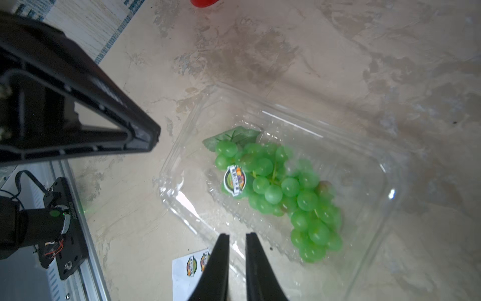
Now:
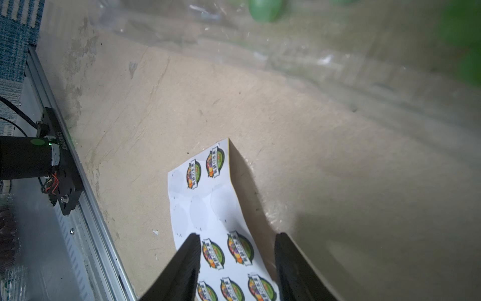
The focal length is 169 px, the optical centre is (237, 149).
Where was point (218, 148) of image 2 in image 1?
[208, 253]
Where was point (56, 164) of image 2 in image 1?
[65, 232]
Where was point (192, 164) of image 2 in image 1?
[191, 259]
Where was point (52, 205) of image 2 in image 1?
[44, 267]
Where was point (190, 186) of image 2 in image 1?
[189, 275]
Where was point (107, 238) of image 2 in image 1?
out of view
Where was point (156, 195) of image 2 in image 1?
[161, 274]
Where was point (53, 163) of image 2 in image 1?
[63, 232]
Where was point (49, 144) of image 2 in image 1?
[63, 215]
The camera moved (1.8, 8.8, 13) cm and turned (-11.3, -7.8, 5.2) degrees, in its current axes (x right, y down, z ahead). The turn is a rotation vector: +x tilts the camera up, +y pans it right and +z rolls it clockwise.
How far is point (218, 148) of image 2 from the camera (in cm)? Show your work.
Match in image 1: (208, 253)
Lens distortion: small, but non-square pixels can throw off triangulation
Estimated depth ≈ 13.3 cm
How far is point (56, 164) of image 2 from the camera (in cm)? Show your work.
Match in image 1: (65, 232)
Lens distortion: small, but non-square pixels can throw off triangulation
Estimated depth ≈ 28.4 cm
